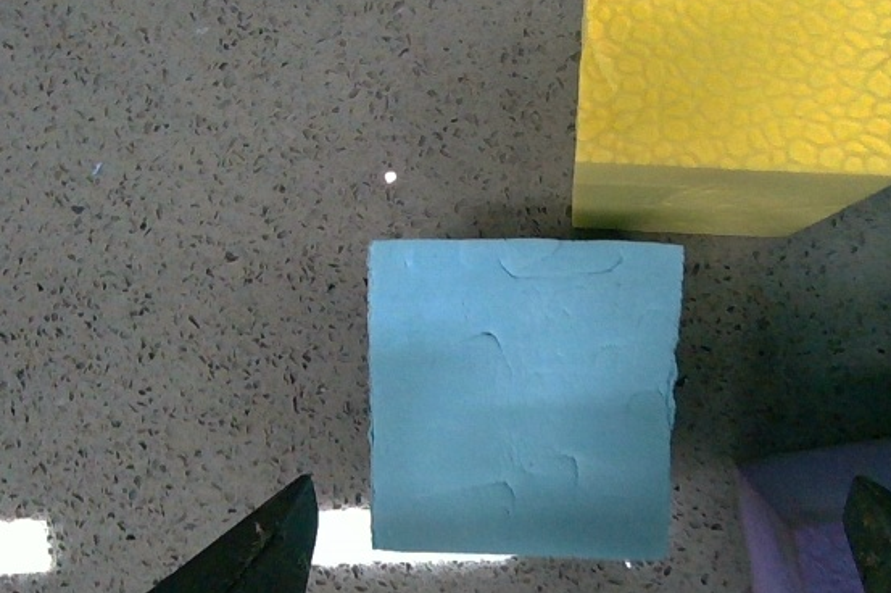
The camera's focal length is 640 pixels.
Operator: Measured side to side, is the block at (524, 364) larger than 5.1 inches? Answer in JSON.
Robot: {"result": false}
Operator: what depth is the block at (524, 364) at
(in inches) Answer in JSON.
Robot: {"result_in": 4.5}
